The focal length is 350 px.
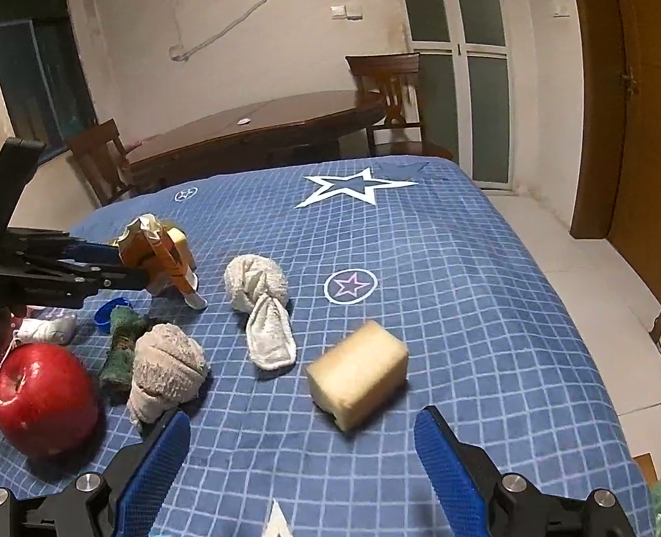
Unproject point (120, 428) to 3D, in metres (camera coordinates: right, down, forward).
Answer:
(-0.121, 0.090, 0.161)

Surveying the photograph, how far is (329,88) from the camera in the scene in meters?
1.833

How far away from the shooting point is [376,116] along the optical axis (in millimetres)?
1119

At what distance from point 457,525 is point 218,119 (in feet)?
5.405

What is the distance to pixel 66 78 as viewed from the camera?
4.759ft

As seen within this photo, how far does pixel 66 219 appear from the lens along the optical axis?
1.430 metres

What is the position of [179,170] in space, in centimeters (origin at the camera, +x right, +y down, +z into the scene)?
(-45.9, -31.9, 99.8)

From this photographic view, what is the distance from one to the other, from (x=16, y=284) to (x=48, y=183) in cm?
176.0

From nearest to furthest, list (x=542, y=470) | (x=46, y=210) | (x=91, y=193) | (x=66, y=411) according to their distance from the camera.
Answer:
(x=542, y=470) → (x=66, y=411) → (x=46, y=210) → (x=91, y=193)

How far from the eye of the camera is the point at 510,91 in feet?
5.805

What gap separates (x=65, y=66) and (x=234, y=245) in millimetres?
2237

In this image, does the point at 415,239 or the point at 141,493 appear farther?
the point at 415,239

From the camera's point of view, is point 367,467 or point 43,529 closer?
point 43,529

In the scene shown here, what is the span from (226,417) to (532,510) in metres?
0.149

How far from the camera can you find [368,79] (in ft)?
5.712

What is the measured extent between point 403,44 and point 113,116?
185.4 cm

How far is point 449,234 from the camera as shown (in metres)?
0.291

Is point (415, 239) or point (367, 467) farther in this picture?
point (415, 239)

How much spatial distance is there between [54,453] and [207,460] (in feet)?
0.336

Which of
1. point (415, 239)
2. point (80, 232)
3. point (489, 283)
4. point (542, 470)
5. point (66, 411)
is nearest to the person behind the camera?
point (542, 470)

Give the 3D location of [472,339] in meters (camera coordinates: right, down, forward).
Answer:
(0.081, 0.038, 0.184)

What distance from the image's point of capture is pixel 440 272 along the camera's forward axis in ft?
0.808

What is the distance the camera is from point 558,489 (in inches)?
3.85
